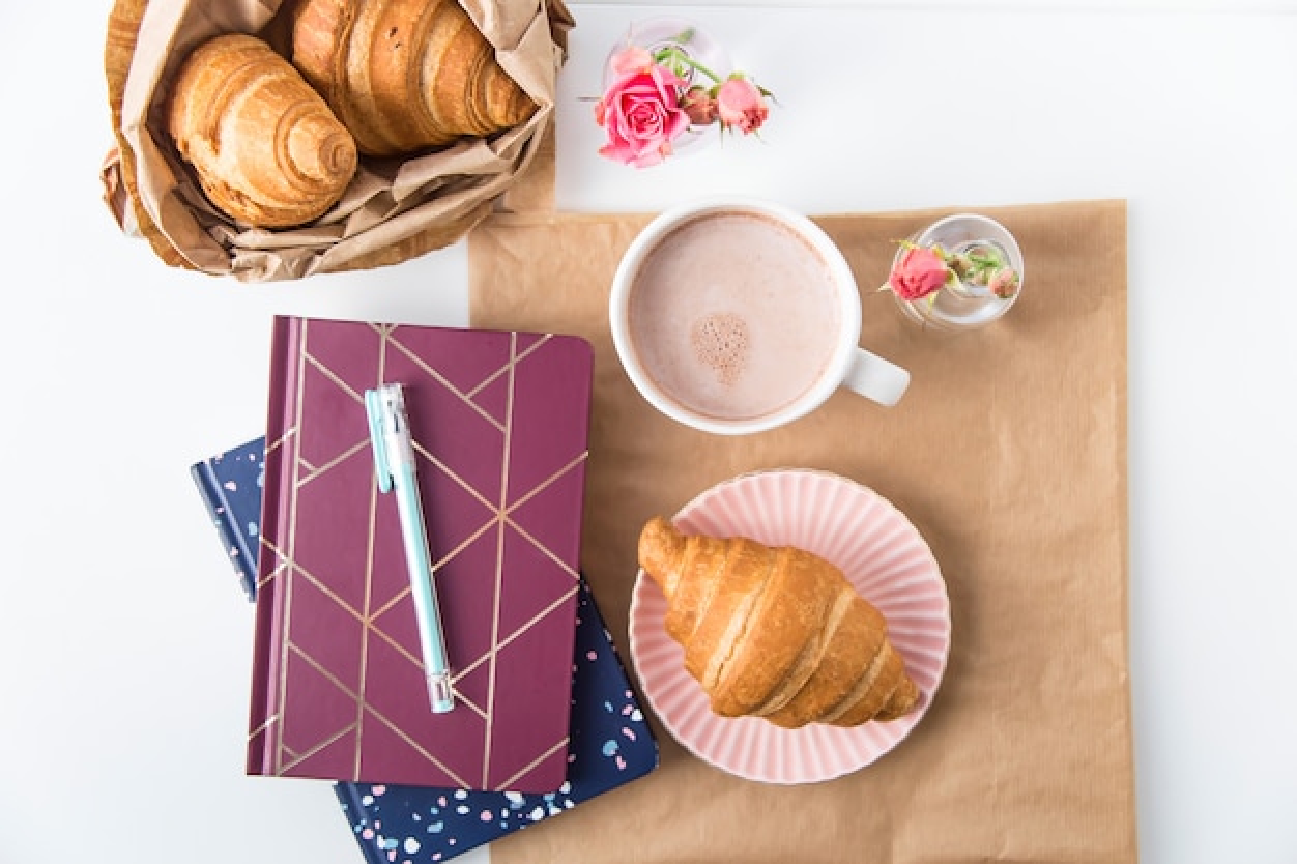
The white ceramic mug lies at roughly 69.6 cm from the camera.
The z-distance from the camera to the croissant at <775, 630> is 67.5 cm.
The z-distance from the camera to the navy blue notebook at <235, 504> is 72.4 cm.
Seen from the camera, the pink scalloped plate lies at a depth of 72.4 cm.
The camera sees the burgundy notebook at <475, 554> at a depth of 70.6 cm.
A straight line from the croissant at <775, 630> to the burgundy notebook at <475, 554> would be 14.2 cm long.
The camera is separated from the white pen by 69.9 cm.
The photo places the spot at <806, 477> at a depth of 71.8 cm.
